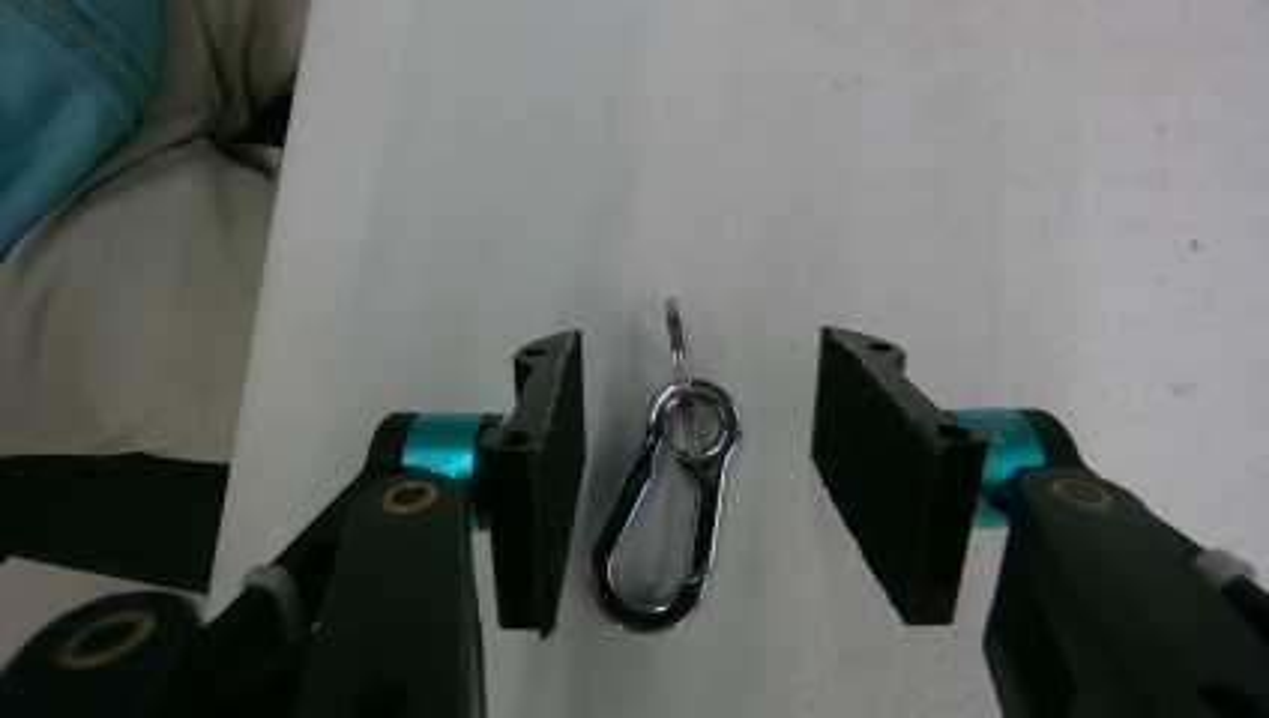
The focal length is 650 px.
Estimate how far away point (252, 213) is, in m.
0.338
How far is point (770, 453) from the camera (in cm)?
13.3
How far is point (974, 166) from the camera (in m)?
0.144
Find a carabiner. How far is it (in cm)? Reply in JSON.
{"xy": [641, 617], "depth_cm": 12.5}
